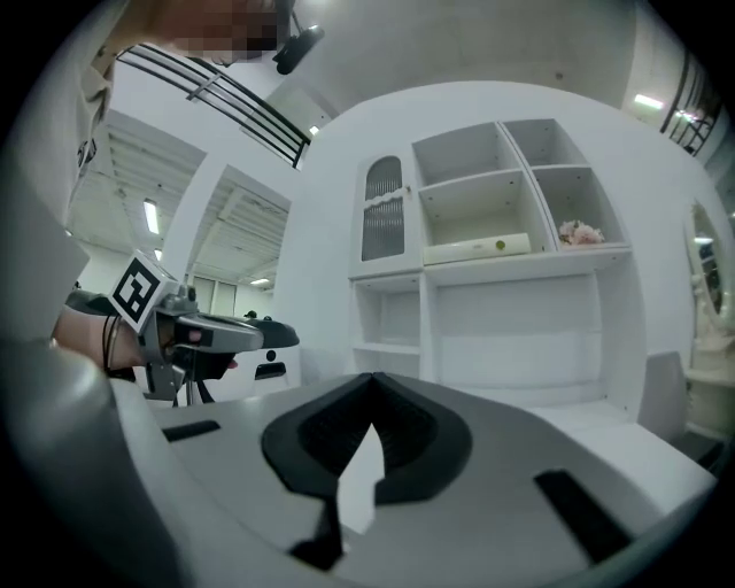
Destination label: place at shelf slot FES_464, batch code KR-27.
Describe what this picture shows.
A wide-angle view from a gripper shows a white room with a shelving unit against the wall, while a person on the left holds another gripper device with a square marker on it.
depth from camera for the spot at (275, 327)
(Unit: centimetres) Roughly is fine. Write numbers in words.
Seventy-eight centimetres
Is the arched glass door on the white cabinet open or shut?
It is shut.
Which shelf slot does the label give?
The label gives shelf slot FES_464.
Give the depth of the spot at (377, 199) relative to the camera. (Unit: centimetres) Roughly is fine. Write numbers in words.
Sixty-seven centimetres
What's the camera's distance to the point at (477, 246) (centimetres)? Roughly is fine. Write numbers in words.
Forty-five centimetres
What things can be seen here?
A white shelving unit with a glass-doored cabinet, pink flowers, a long pale object on a shelf, an oval mirror, black railings, and a hand-held gripper with a black and white square marker.
